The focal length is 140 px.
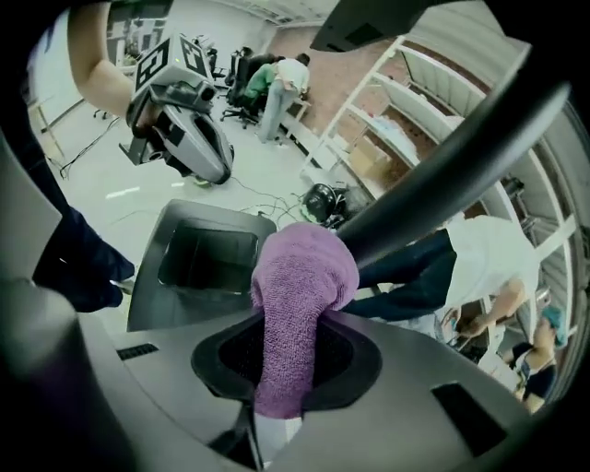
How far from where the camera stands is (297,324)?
0.239 feet

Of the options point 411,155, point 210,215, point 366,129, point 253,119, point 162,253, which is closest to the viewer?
point 162,253

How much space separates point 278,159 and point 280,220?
1087 mm

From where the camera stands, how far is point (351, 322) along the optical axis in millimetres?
71

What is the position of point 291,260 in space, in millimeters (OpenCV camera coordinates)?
(0, 17, 96)

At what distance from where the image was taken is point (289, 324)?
74 mm

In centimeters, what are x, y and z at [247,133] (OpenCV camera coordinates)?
(-66.6, -155.6, 177.4)

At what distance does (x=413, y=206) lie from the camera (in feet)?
0.27

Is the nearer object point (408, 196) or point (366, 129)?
point (408, 196)

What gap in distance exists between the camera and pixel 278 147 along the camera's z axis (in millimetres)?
1977

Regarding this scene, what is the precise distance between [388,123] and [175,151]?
149.5 cm

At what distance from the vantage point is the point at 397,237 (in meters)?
0.10

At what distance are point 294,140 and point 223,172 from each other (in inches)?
114.75

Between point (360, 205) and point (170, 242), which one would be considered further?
point (360, 205)

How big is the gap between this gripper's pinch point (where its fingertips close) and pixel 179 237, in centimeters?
21.9

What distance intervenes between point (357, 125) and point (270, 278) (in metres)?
2.34

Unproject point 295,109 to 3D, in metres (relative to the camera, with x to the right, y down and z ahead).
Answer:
(0.073, -2.489, 2.174)

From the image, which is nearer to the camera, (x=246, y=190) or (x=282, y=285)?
(x=282, y=285)

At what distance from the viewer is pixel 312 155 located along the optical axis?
153.6 cm

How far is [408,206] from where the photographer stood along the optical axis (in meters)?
0.09

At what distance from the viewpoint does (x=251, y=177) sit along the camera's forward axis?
129.7 cm

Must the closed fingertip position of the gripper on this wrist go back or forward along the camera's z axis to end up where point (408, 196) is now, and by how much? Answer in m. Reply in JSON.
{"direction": "back", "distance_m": 0.020}

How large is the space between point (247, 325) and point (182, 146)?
16.2 centimetres

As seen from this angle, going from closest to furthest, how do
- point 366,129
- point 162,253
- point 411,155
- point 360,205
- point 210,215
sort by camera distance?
point 162,253
point 210,215
point 411,155
point 360,205
point 366,129

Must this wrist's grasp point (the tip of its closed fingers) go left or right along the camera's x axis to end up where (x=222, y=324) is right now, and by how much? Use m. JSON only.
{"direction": "left", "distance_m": 0.032}

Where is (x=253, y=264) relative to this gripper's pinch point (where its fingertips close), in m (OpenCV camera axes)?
(-0.063, -0.003, 0.137)

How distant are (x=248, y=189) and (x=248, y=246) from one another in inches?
42.69
